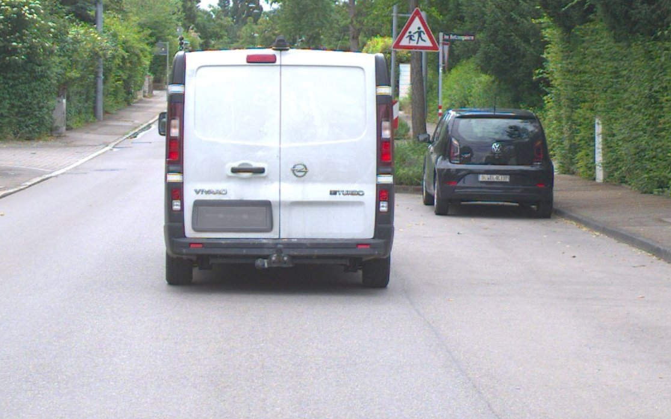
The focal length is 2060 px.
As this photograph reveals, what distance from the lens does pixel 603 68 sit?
36988 millimetres

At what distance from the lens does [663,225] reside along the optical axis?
2398 cm

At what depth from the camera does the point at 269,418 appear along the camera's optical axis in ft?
32.2

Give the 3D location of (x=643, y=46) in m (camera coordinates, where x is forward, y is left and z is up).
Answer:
(32.11, -4.79, 2.52)

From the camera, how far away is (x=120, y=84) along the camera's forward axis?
73.4 metres

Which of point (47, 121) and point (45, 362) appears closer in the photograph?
point (45, 362)

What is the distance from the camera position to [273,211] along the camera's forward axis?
51.3 feet

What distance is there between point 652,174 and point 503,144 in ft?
18.8

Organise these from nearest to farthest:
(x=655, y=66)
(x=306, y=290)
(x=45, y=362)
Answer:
(x=45, y=362)
(x=306, y=290)
(x=655, y=66)

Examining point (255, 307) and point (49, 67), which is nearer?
point (255, 307)

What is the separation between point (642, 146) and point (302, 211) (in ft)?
57.2

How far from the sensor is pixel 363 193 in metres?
15.7

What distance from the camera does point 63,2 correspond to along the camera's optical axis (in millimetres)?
59630

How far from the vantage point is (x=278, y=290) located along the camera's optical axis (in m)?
16.3

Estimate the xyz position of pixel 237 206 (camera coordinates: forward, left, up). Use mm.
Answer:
(15662, 744, 23)

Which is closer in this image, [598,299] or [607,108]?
[598,299]

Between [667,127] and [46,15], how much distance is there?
1047 inches

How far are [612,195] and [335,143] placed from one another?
1562 centimetres

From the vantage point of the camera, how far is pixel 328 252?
15671 mm

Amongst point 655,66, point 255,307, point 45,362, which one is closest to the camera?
point 45,362

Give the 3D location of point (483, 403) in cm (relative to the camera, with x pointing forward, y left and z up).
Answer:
(1042, -74, -97)

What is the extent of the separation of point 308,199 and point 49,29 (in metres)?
40.1

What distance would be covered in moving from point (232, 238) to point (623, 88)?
20.3 m
